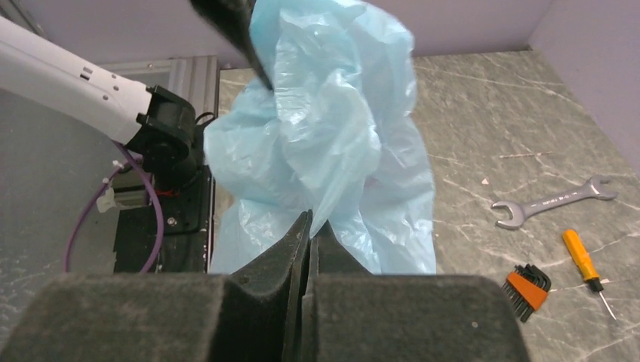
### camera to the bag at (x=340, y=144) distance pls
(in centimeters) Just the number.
12.6

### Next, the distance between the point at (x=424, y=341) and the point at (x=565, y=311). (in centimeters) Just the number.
52.8

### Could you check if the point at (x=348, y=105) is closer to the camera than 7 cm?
no

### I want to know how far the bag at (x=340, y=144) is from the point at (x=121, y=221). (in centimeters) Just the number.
46.0

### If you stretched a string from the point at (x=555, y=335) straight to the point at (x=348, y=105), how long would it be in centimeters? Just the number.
46.3

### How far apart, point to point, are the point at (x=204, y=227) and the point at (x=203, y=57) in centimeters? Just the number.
38.7

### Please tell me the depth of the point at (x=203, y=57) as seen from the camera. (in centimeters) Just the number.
67.2

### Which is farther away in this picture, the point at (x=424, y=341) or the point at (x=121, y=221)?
point at (x=121, y=221)

